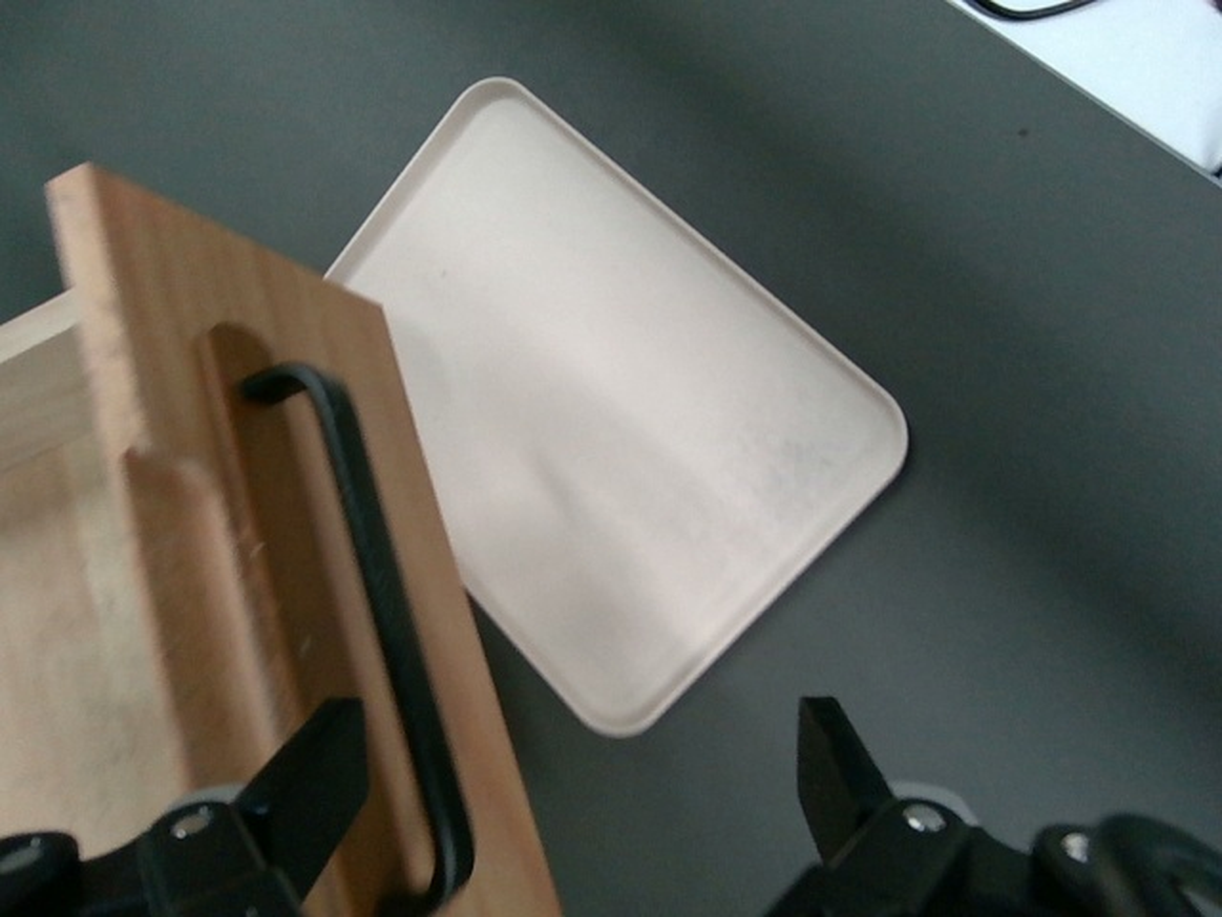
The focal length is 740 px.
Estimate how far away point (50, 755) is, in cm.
30.9
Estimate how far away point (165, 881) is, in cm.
8.5
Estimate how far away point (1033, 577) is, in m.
0.393
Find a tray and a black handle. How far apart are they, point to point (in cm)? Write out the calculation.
Tray: pixel (646, 440), depth ≈ 46.1 cm
Black handle: pixel (277, 383), depth ≈ 20.8 cm
Gap in the image plane ≈ 11.4 cm
Depth gap = 46.1 - 20.8 = 25.3 cm
Distance = sqrt(gap in the image plane^2 + depth gap^2) = sqrt(11.4^2 + 25.3^2) = 27.7 cm
